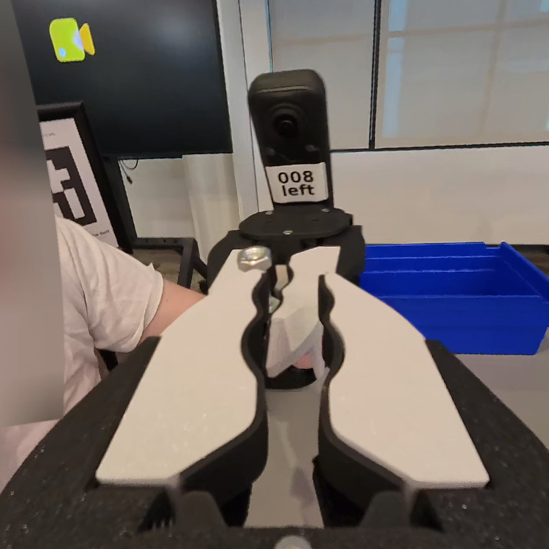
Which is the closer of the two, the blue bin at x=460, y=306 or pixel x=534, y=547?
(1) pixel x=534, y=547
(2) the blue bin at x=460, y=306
(1) pixel x=534, y=547

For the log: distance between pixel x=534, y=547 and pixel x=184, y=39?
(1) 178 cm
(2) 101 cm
(1) 178 cm

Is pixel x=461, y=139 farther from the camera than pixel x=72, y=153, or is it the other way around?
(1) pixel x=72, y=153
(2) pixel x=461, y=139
(2) pixel x=461, y=139

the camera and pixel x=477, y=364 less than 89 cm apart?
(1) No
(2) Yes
(2) Yes

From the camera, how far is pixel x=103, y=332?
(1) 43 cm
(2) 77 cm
(1) 43 cm

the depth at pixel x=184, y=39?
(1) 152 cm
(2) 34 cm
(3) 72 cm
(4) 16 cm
(1) 152 cm

